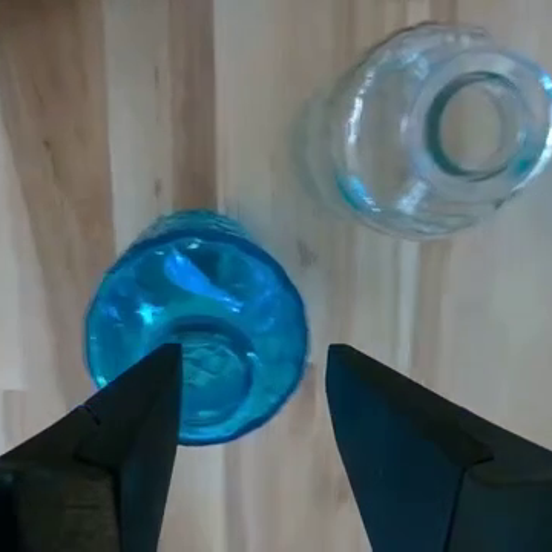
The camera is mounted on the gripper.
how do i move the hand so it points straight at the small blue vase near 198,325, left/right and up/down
1.5 cm to the left, 0.2 cm up.

